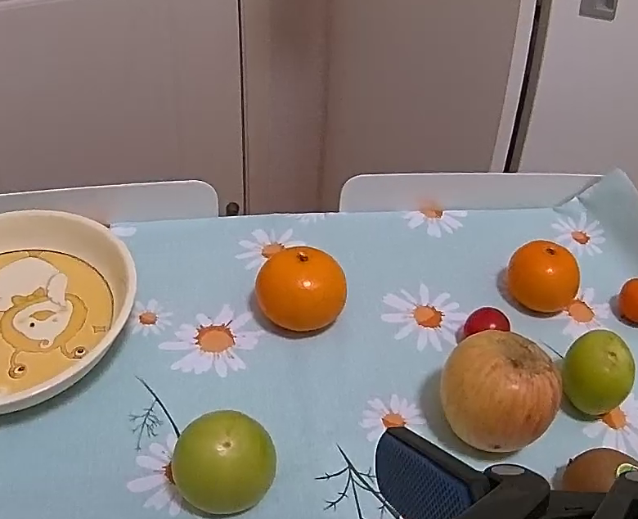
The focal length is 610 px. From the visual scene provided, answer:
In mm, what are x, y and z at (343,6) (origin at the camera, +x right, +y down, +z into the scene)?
(65, -496, 1136)

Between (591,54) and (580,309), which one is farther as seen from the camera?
(591,54)

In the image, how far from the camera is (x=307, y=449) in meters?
0.342

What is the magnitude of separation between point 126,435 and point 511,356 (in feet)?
0.745

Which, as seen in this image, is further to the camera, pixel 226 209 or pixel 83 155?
pixel 226 209

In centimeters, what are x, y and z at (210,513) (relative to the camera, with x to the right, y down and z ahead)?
(-5.4, 13.5, 30.2)

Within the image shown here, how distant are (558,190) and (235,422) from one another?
40.2cm

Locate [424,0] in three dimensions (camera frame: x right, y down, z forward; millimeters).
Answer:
(148, -328, 729)

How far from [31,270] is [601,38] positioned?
57.1cm

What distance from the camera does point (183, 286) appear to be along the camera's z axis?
0.440 m

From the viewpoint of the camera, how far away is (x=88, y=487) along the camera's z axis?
0.304 m

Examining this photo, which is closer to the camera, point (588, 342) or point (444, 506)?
point (444, 506)

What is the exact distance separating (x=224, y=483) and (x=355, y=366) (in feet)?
0.459

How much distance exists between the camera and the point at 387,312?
0.438 metres

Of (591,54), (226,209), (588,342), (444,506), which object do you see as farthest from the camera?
(226,209)

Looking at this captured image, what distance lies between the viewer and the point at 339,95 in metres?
1.252

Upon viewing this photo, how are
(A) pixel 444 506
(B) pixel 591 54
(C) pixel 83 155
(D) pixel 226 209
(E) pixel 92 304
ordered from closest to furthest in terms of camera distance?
(A) pixel 444 506, (E) pixel 92 304, (B) pixel 591 54, (C) pixel 83 155, (D) pixel 226 209

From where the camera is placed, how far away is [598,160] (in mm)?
636

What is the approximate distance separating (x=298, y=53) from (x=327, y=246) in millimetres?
940

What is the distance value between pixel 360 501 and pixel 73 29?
118.8 centimetres

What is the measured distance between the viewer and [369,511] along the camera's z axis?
31.3 centimetres

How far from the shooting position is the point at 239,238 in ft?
1.602

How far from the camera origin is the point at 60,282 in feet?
1.391
